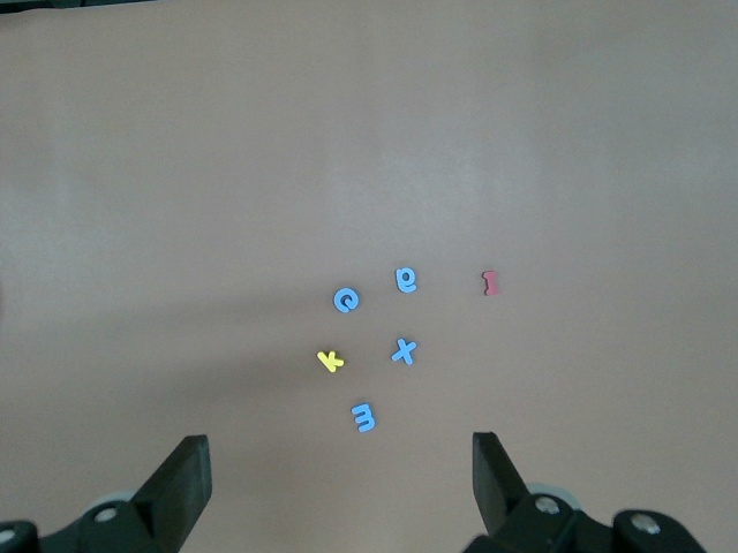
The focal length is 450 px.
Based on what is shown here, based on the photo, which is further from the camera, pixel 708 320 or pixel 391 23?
pixel 708 320

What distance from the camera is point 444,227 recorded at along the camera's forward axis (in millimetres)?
595

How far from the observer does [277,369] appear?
0.61 m

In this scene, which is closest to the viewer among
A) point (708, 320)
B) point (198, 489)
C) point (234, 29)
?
point (198, 489)

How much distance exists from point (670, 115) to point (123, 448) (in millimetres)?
868

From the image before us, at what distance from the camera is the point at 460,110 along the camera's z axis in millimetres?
582

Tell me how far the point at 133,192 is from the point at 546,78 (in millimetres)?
562

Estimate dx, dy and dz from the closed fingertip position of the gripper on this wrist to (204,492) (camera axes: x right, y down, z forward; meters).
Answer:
(-0.046, 0.013, -0.013)

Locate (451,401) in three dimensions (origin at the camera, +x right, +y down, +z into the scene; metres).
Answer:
(0.111, 0.170, 0.616)

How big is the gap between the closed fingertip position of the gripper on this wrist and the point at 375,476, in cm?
50.8

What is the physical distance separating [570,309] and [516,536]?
0.57m

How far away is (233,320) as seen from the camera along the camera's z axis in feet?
1.97

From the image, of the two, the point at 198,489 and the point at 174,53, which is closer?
the point at 198,489

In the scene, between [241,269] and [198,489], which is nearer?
[198,489]

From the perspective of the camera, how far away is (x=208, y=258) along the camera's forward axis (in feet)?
1.94

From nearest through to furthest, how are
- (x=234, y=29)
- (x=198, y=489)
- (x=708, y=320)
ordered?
(x=198, y=489)
(x=234, y=29)
(x=708, y=320)

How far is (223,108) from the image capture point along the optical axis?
22.64 inches

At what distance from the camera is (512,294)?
1.983 ft

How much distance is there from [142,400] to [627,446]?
2.235ft

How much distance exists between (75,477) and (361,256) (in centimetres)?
50.2

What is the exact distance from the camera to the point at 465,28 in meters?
0.57

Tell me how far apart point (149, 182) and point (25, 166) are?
0.16m

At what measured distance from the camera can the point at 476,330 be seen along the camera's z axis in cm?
60.8

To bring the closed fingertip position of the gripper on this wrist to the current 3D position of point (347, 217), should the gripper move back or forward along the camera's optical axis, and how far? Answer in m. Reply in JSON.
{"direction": "forward", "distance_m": 0.427}

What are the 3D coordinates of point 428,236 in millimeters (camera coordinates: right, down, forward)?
(76, -55, 595)

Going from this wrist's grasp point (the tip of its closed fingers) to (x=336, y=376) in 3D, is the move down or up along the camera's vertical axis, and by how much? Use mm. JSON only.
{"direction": "down", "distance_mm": 74}

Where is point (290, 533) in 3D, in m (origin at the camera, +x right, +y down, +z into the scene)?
(-0.115, 0.363, 0.627)
